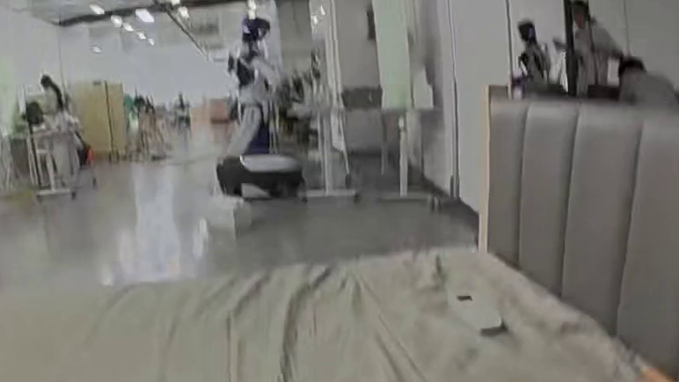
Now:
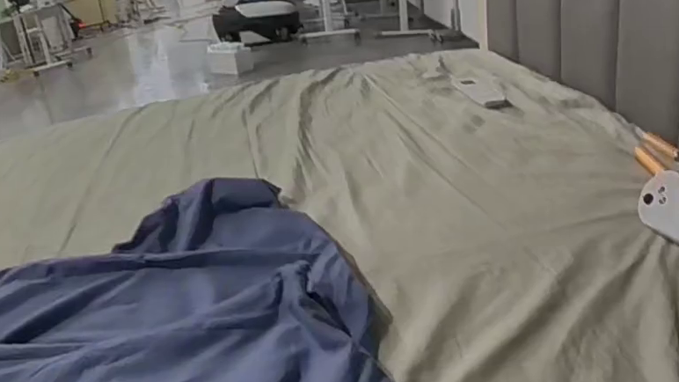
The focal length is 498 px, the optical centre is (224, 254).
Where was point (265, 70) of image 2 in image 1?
[261, 237]
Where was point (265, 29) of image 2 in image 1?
[266, 184]
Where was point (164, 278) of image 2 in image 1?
out of view
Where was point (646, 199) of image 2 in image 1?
out of view
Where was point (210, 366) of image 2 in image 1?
out of view
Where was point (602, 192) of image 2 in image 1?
out of view
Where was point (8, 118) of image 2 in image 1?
[4, 239]
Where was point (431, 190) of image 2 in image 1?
out of view
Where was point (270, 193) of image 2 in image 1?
out of view
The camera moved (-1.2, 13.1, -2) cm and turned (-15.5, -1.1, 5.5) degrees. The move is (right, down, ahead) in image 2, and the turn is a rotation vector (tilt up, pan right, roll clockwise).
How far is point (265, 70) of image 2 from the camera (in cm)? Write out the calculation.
In image 1: (261, 237)
Lens distortion: too large to triangulate
Depth ≈ 315.6 cm
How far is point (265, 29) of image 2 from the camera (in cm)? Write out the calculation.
In image 1: (266, 184)
Lens distortion: too large to triangulate
Depth ≈ 375.7 cm
